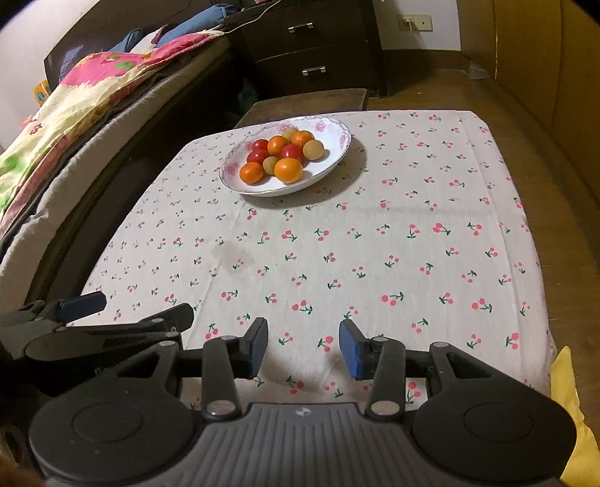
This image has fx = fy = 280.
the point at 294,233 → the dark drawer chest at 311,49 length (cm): 95.4
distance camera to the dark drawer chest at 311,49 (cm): 85.0
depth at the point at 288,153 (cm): 35.2
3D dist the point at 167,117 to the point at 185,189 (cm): 33.3
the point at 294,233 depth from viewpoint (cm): 30.9
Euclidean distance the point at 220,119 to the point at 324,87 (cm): 46.4
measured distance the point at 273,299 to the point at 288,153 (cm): 19.8
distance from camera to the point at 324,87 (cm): 98.8
